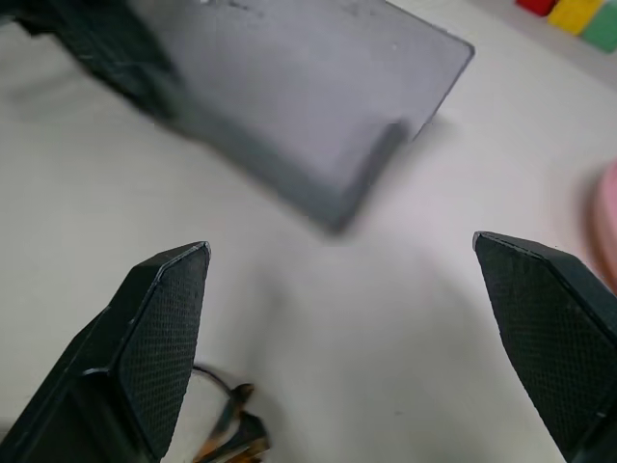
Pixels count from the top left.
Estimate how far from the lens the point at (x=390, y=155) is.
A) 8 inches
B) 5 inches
A) 8 inches
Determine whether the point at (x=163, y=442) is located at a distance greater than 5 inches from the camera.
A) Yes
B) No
B) No
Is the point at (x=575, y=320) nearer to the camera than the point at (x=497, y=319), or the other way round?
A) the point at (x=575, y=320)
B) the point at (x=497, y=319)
A) the point at (x=575, y=320)
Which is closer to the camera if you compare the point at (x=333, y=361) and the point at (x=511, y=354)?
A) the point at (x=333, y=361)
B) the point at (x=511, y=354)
B) the point at (x=511, y=354)
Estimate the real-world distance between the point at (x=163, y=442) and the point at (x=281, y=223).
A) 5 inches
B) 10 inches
A) 5 inches
